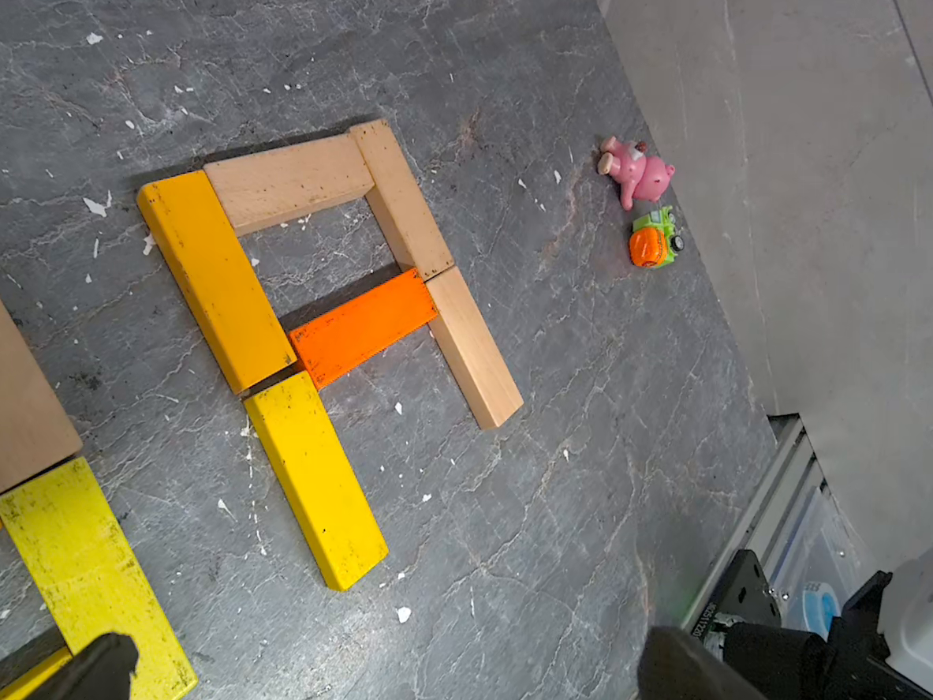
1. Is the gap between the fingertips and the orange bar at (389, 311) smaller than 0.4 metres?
Yes.
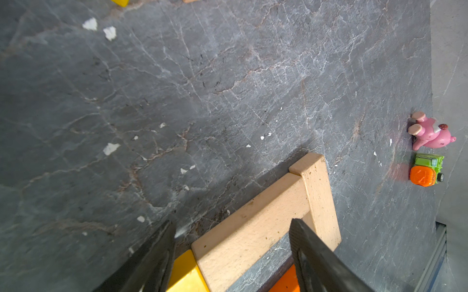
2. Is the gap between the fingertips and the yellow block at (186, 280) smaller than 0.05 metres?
Yes.
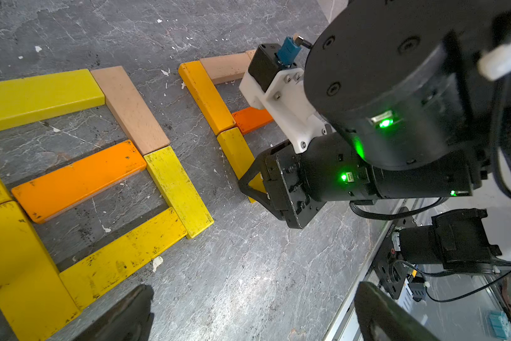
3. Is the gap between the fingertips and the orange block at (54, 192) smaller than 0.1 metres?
No.
